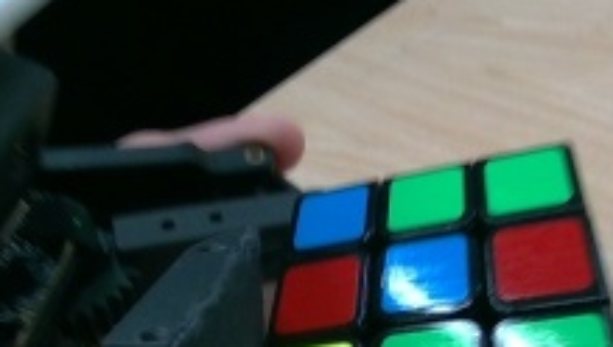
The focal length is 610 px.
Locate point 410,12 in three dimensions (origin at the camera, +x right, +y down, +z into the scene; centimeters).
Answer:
(8.7, -13.2, 50.9)

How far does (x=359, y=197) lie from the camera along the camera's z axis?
0.359ft

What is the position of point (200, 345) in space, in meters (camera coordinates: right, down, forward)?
(-0.012, 0.020, 0.070)

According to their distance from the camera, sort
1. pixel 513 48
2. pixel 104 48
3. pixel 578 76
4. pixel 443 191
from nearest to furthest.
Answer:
1. pixel 443 191
2. pixel 578 76
3. pixel 513 48
4. pixel 104 48

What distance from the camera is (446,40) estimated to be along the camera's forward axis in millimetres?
439

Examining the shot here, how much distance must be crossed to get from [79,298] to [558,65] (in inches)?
12.35

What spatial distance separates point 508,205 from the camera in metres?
0.09

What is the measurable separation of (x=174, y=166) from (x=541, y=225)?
89 mm

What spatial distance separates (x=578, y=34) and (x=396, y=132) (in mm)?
131

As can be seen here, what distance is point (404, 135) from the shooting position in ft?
1.20

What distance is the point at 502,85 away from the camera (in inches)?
14.24

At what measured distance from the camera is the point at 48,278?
11.7 cm

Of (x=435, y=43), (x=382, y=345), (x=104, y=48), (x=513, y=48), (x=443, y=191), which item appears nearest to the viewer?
(x=382, y=345)

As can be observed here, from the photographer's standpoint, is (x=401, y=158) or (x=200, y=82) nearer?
(x=401, y=158)

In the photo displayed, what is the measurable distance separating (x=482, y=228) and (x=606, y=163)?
8.36 inches

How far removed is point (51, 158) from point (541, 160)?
0.339ft

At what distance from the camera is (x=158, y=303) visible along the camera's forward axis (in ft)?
0.25

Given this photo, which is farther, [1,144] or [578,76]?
[578,76]

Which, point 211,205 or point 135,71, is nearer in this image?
point 211,205

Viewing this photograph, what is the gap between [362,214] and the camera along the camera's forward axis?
0.340 feet

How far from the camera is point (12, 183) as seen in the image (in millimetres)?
107

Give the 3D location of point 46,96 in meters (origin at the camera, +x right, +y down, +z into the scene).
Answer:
(-0.041, -0.012, 0.106)

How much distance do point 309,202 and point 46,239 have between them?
5.0 centimetres
